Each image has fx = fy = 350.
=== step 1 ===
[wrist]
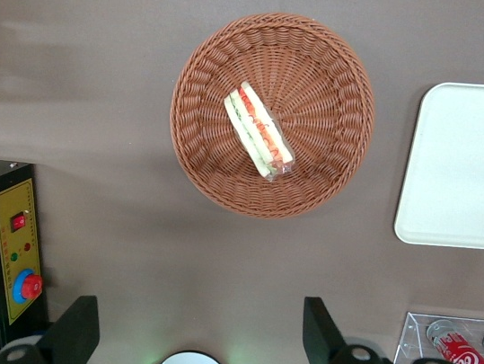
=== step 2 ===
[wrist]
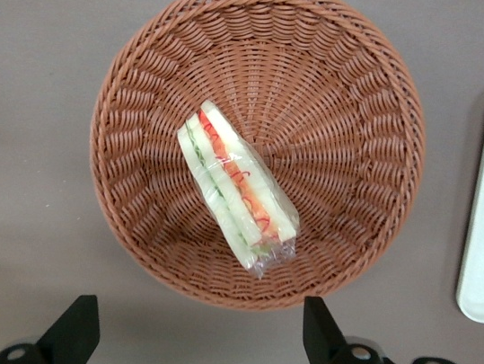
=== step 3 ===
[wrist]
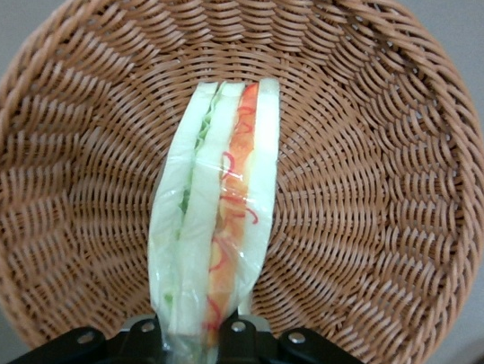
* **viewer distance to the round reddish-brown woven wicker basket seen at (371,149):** 23.7cm
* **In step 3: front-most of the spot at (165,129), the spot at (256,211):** the spot at (256,211)
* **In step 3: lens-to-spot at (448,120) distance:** 18.9cm
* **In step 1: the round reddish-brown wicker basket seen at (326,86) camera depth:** 53.0cm
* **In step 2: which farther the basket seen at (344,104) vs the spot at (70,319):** the basket seen at (344,104)
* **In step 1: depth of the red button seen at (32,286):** 57.8cm
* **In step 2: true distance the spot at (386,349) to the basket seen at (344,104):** 29.8cm
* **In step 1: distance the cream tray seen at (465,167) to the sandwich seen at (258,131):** 35.5cm
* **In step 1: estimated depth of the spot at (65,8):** 52.0cm
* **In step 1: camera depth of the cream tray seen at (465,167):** 57.2cm
